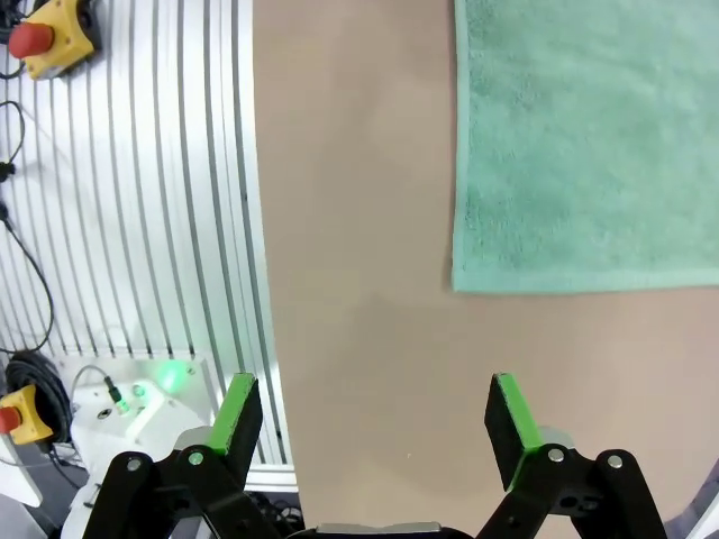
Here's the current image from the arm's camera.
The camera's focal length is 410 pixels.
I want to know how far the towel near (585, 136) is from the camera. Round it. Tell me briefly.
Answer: 25 centimeters, roughly.
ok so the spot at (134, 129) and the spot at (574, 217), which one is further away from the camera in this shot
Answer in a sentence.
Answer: My answer is the spot at (134, 129).
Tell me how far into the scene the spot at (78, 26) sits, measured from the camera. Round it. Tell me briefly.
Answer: 28 centimeters.
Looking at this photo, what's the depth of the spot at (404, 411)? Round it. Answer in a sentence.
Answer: I'd say 32 centimeters.
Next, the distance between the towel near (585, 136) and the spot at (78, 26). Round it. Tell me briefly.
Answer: Just about 48 centimeters.
